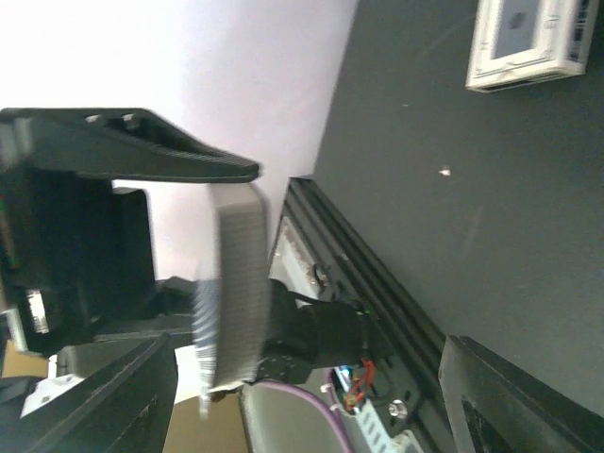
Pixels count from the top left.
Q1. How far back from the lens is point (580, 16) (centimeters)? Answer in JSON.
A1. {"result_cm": 19.6}

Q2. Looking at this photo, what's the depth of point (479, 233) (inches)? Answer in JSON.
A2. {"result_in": 10.4}

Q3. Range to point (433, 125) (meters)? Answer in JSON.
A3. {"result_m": 0.314}

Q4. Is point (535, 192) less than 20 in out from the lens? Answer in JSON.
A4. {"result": true}

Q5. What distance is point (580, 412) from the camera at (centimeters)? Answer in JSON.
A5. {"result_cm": 5.6}

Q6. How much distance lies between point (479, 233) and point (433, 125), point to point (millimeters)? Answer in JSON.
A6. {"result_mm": 105}

